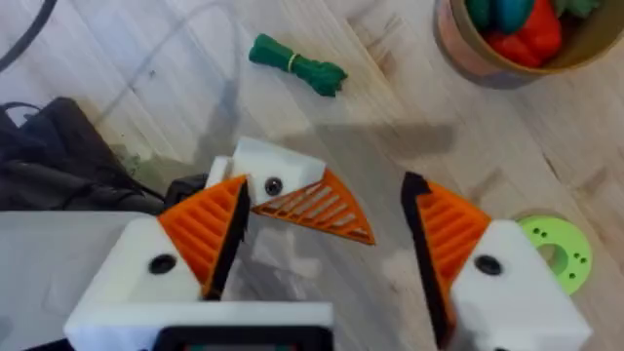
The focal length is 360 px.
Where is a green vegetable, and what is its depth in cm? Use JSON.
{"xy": [297, 66], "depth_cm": 35.0}
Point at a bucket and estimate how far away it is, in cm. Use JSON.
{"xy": [517, 34], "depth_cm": 30.4}
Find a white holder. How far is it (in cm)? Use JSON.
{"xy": [273, 173], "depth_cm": 20.4}
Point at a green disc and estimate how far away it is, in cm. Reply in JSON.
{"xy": [554, 252], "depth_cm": 37.6}
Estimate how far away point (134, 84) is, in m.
0.383
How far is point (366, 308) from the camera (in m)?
0.396
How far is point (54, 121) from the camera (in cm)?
37.9
